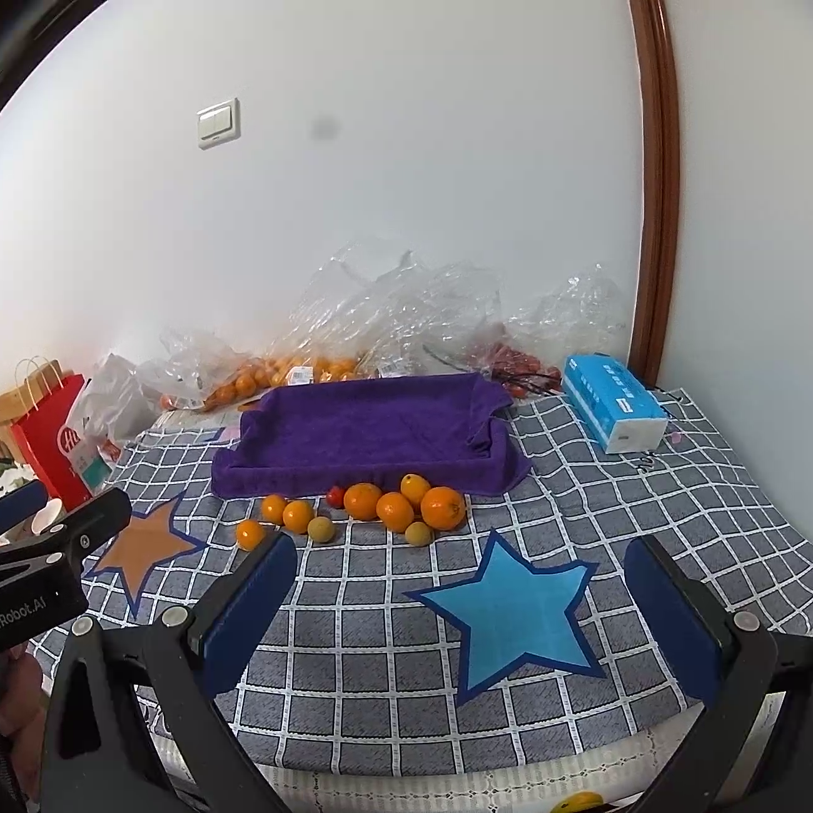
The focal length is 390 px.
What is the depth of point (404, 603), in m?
0.297
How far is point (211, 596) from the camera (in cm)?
7.0
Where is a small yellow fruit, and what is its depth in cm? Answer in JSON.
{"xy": [319, 529], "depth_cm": 35.6}
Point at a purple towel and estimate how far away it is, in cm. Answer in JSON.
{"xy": [313, 438], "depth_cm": 50.3}
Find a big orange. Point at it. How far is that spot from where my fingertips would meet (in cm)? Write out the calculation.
Where the fingertips would meet: pixel (463, 532), depth: about 12.9 cm
Big orange: pixel (444, 509), depth: about 36.2 cm
Forward = object depth - fingertip depth = 36.2 - 12.9 = 23.3 cm
Right of the fingertips: about -1.6 cm
Down from the fingertips: about 4.3 cm
Straight-line distance = sqrt(forward^2 + right^2 + down^2) = sqrt(23.3^2 + (-1.6)^2 + 4.3^2) = 23.7 cm
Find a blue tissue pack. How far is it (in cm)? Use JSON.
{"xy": [621, 413], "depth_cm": 43.0}
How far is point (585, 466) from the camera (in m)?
0.433
